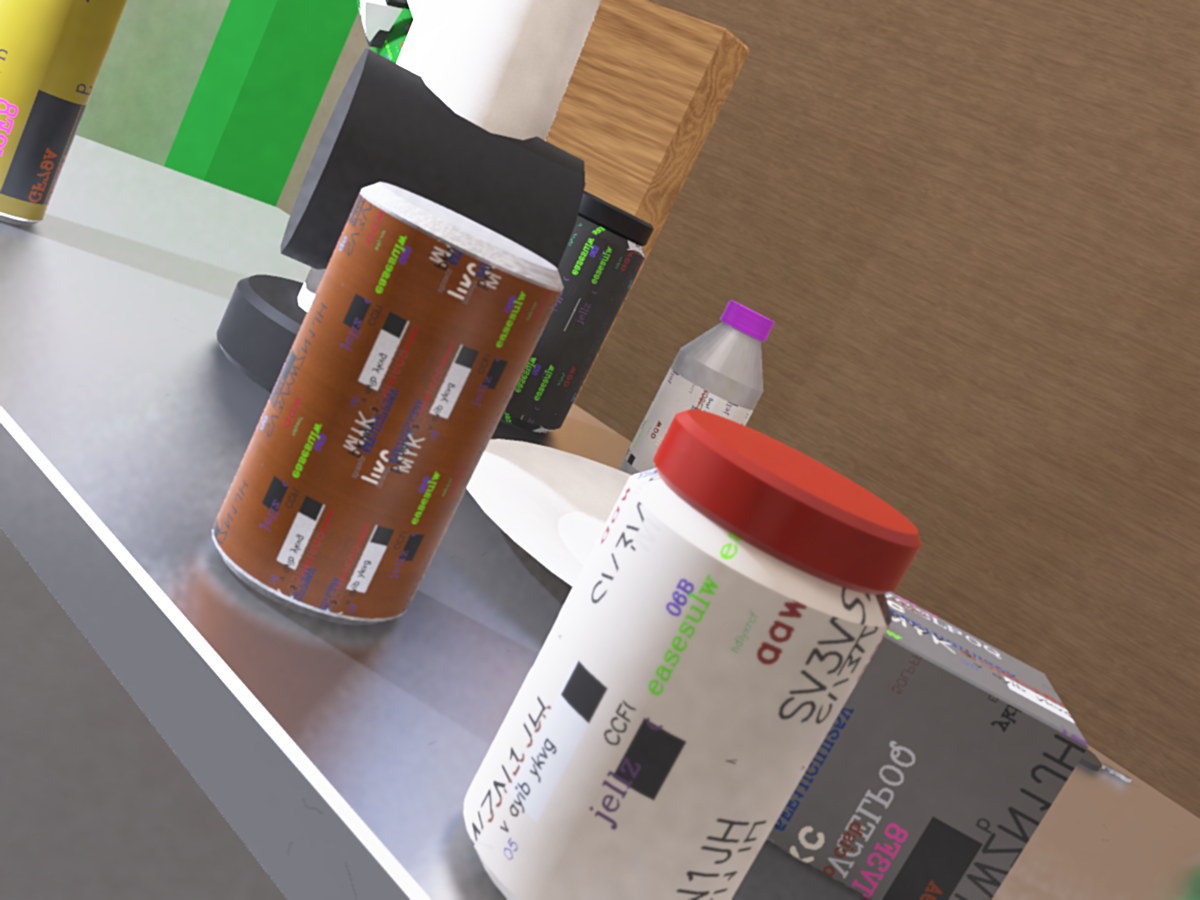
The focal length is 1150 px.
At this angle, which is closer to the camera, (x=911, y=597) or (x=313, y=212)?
(x=313, y=212)

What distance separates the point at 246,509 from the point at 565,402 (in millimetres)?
401

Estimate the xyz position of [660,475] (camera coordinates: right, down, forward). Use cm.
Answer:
(1.3, 0.6, 25.0)

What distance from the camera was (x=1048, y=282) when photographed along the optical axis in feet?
11.54

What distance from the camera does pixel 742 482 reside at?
0.23m

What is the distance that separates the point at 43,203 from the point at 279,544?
375 mm

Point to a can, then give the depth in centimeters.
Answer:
[383, 408], 32.1 centimeters

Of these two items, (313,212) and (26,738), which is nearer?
(313,212)

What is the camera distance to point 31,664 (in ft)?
6.17

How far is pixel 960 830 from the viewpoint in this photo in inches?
13.03

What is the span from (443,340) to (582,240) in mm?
381

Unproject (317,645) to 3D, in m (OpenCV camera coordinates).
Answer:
(-0.080, 0.055, 0.325)

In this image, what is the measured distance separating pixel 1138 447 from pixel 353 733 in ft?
11.44

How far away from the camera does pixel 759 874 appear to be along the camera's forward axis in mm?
322

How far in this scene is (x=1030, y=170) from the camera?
11.697 feet

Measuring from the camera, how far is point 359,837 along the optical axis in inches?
10.02

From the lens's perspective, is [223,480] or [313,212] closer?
[223,480]

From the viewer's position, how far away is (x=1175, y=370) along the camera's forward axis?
3328 mm
